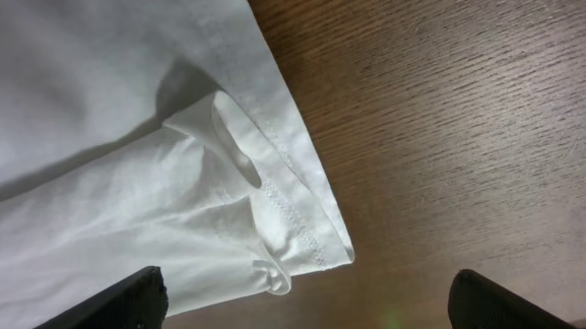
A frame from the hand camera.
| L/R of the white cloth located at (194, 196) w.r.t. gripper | left |
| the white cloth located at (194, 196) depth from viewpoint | 0.167 metres |
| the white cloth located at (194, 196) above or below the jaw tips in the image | above |
